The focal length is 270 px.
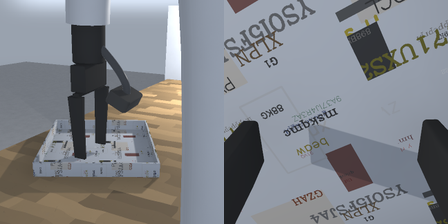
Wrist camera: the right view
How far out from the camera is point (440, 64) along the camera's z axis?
0.372 feet

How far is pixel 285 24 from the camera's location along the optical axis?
0.108 m

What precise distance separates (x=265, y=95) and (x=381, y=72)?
0.054m

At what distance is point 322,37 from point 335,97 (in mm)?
27

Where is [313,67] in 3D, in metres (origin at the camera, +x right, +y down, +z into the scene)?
(-0.010, -0.020, 0.116)

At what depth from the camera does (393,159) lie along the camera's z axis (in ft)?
0.446

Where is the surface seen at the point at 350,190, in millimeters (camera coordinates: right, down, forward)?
(8, 43, 146)

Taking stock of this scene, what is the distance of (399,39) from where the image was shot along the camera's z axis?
109 millimetres

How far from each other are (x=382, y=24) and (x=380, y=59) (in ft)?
0.047

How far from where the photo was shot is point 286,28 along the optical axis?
0.109 meters

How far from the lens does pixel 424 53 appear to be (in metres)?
0.111

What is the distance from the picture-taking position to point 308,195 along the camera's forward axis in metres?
0.149

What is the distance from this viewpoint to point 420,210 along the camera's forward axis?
0.151 meters

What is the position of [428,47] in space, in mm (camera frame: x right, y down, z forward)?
(38, -27, 110)

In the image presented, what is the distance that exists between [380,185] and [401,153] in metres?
0.023

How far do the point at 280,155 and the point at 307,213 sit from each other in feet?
0.139

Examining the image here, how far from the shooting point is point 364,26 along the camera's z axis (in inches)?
4.23
